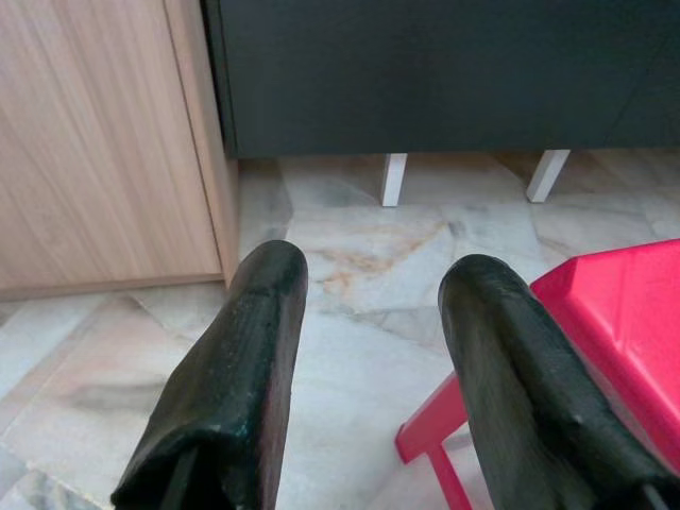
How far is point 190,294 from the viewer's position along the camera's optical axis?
853mm

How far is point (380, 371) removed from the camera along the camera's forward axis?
77.2 centimetres

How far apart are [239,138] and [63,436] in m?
0.552

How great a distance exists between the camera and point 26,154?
1.833 feet

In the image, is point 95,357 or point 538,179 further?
point 538,179

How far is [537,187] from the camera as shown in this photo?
3.638 ft

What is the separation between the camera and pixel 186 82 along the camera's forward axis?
524mm

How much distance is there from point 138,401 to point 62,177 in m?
0.365

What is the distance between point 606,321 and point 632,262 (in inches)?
3.18

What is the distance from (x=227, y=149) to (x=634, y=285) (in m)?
0.660

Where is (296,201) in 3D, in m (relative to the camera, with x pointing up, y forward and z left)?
(0.135, 1.071, 0.105)

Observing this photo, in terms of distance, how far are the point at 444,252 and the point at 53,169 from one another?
2.464 ft

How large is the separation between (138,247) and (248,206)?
0.369 meters

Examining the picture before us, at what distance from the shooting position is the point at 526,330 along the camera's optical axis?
6.9 centimetres

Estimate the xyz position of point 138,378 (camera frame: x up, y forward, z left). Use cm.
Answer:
(-20.6, 73.3, 33.8)

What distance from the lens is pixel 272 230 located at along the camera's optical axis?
39.20 inches

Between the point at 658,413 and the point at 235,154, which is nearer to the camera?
the point at 658,413

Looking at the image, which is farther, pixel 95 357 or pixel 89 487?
pixel 95 357

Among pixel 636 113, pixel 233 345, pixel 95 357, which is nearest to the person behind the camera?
pixel 233 345

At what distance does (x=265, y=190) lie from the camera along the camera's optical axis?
3.567 ft

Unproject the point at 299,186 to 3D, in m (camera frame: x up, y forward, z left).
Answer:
(0.178, 1.111, 0.103)

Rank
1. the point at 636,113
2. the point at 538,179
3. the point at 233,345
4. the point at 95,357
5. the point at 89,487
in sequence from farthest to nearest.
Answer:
the point at 538,179 → the point at 636,113 → the point at 95,357 → the point at 89,487 → the point at 233,345

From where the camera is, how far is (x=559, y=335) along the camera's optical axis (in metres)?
0.068
